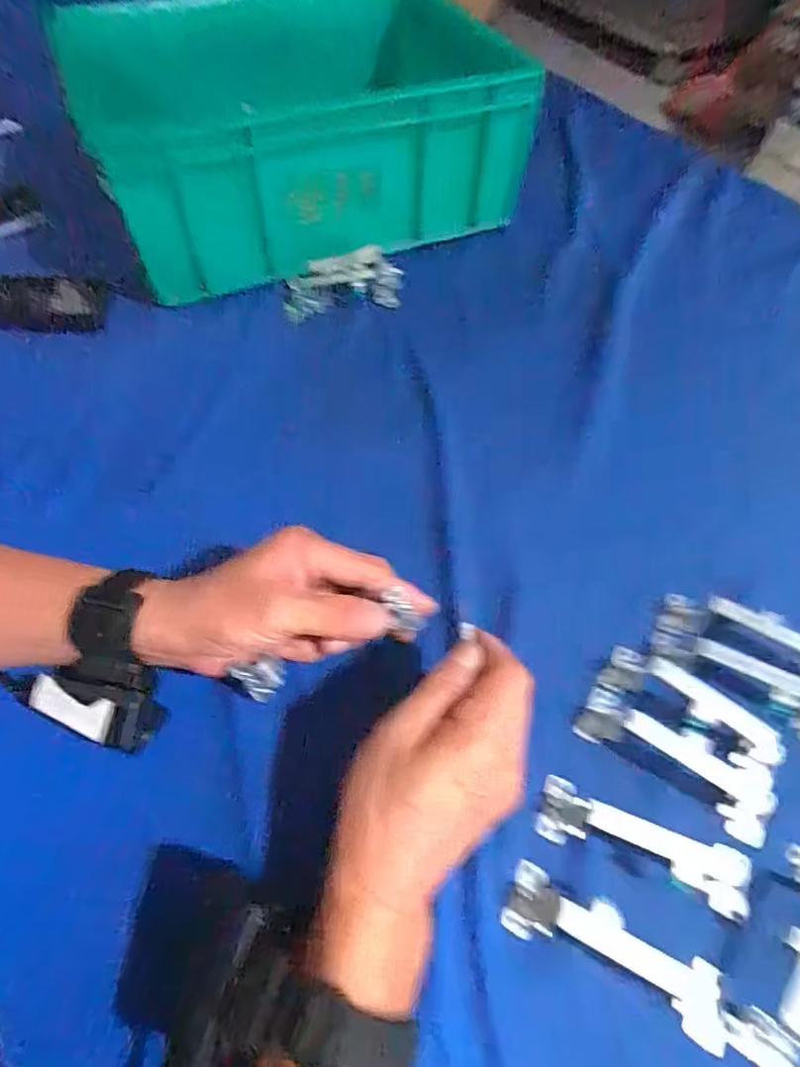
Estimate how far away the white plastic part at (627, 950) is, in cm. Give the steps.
Endpoints: (508, 891), (724, 1023)
True size ≈ 12.3 cm
Size in the image = √((724 − 508)² + (1023 − 891)²) = 253 px
Focal length ≈ 560 px
Distance from the camera = focal length × true size / size in the image = 560 × 12.3 / 253 = 27.2 cm
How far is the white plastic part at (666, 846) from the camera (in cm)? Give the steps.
Endpoints: (540, 799), (747, 892)
True size ≈ 12.1 cm
Size in the image = √((747 − 540)² + (892 − 799)²) = 227 px
Distance from the camera = focal length × true size / size in the image = 560 × 12.1 / 227 = 29.9 cm
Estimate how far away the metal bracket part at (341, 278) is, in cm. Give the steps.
Endpoints: (284, 293), (403, 275)
True size ≈ 11.9 cm
Size in the image = √((403 − 284)² + (293 − 275)²) = 120 px
Distance from the camera = focal length × true size / size in the image = 560 × 11.9 / 120 = 55.5 cm
